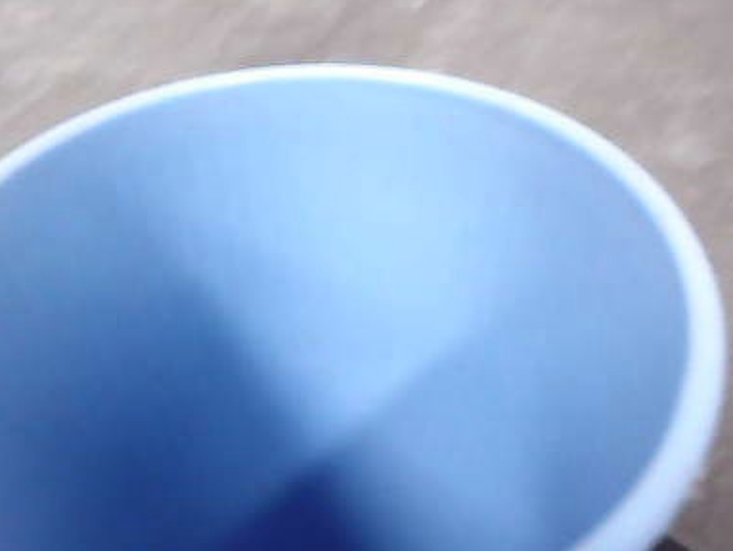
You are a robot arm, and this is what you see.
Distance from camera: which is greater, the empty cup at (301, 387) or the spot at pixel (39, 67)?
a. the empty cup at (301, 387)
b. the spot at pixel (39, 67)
b.
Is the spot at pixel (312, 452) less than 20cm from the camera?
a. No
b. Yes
b.
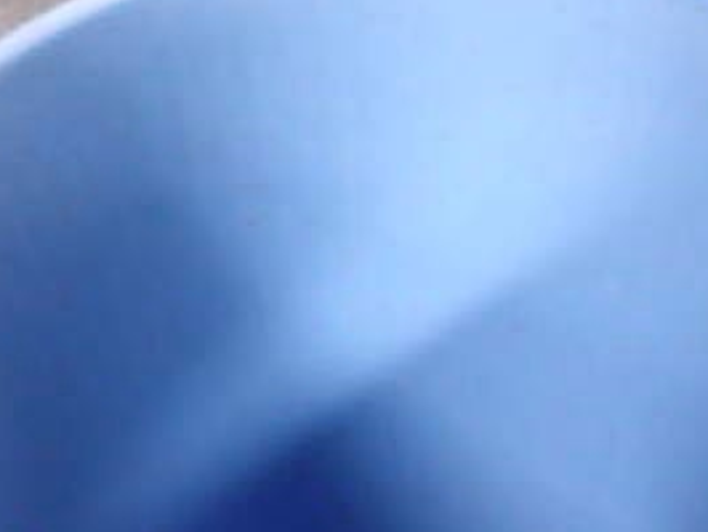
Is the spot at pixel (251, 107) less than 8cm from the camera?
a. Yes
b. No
b.
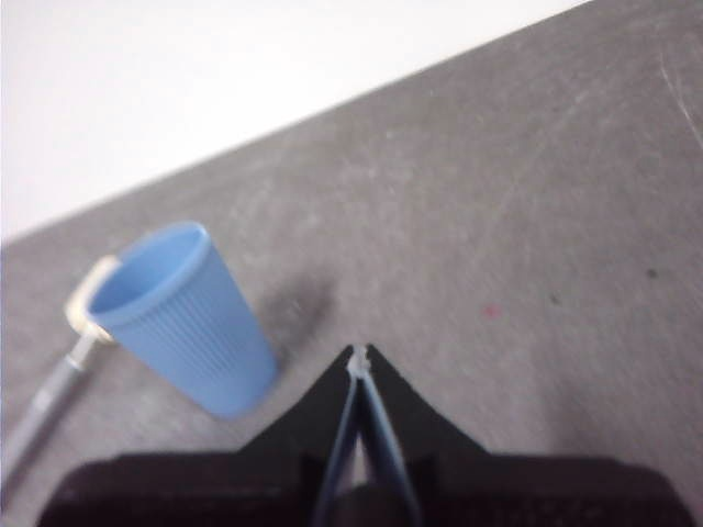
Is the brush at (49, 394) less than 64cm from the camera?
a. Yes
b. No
a.
